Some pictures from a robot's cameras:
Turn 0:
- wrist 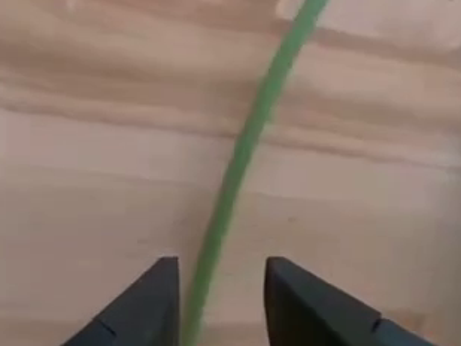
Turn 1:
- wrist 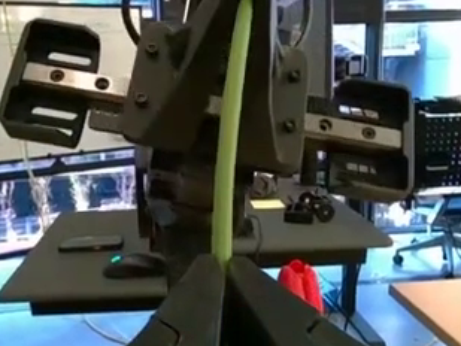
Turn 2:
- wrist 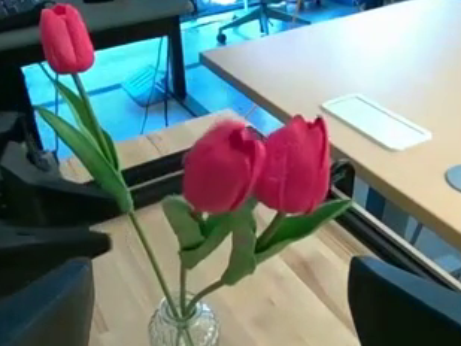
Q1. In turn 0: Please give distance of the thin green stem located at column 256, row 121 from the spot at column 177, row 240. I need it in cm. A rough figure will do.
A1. 4 cm.

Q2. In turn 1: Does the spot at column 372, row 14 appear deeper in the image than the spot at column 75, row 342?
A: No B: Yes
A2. B

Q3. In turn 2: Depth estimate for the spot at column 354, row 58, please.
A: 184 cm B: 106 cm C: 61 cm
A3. B

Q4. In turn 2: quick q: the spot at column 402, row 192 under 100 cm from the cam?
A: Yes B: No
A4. A

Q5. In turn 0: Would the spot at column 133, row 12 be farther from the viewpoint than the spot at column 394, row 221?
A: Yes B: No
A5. B

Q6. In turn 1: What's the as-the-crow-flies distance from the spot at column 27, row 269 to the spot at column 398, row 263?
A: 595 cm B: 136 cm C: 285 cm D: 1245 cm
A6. C

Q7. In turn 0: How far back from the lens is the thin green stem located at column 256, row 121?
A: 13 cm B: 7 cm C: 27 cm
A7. A

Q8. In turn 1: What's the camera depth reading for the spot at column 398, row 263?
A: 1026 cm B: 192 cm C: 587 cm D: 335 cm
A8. D

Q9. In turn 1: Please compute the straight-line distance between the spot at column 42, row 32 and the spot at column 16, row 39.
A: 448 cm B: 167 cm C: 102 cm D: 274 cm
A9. D

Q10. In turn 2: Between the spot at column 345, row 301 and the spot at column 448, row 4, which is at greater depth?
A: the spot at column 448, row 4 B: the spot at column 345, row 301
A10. A

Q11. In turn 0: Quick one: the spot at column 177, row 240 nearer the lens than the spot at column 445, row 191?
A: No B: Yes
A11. B

